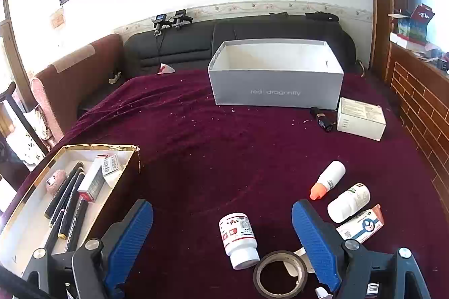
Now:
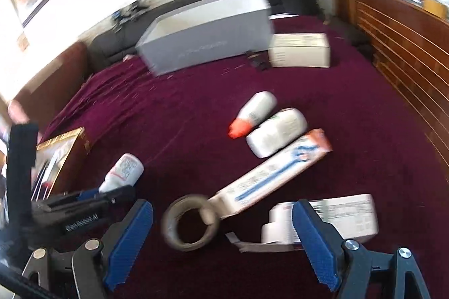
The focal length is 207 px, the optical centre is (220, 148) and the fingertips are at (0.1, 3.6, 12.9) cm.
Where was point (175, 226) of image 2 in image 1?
[260, 274]
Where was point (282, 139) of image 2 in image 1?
[354, 210]
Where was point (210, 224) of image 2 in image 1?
[303, 279]
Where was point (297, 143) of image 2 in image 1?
[364, 215]
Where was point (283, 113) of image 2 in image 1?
[359, 188]
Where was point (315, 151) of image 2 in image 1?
[376, 224]
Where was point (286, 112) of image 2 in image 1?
[360, 188]
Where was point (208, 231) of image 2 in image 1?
[300, 284]
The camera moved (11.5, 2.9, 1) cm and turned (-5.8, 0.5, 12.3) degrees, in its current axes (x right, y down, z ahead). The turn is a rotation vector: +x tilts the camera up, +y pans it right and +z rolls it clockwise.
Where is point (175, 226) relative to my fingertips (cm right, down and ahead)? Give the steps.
Match in image 1: (260, 274)
Lens distortion: too large to triangulate
Depth ≈ 19.5 cm
Right of the camera ≈ -4.6 cm
Down from the camera ≈ 7.8 cm
Offset = (right, down, depth) − fingertips = (-4.6, 7.8, 19.5) − (0.1, 3.6, 12.9) = (-4.7, 4.2, 6.6) cm
Between the fingers? no
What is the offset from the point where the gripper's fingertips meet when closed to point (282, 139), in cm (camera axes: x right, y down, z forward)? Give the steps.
Match in image 1: (354, 210)
Lens distortion: too large to triangulate
Depth ≈ 21.3 cm
Right of the camera = (x − centre x) × depth / focal length = (282 − 220) × 21.3 / 207 = 6.4 cm
Down from the camera = (y − centre y) × depth / focal length = (139 − 148) × 21.3 / 207 = -0.9 cm
Offset = (right, down, depth) − fingertips = (6.4, -0.9, 21.3) − (0.1, 3.6, 12.9) = (6.3, -4.5, 8.4) cm
Between the fingers? no
